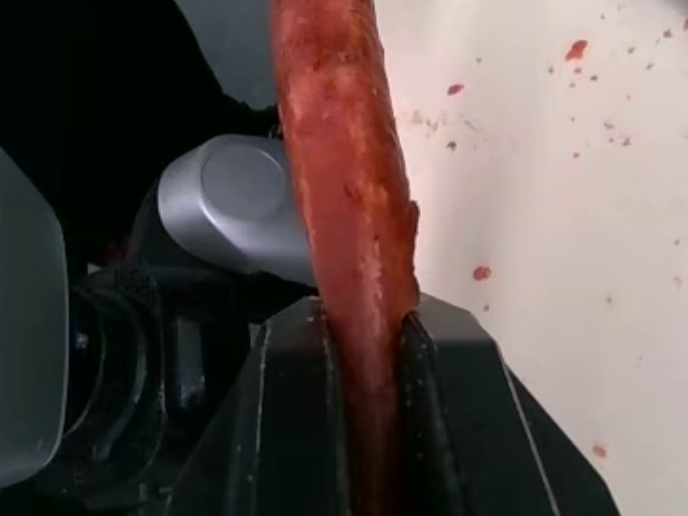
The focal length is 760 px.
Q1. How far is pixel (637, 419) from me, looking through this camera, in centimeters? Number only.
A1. 20.7

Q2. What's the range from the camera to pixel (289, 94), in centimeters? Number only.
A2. 9.0

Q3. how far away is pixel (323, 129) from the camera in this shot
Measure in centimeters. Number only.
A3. 8.7

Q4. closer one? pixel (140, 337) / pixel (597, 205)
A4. pixel (597, 205)

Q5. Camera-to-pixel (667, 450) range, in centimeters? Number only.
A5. 20.1

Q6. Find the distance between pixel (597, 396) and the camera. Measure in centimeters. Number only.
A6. 21.4

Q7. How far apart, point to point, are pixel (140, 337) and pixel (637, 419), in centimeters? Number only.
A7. 24.3

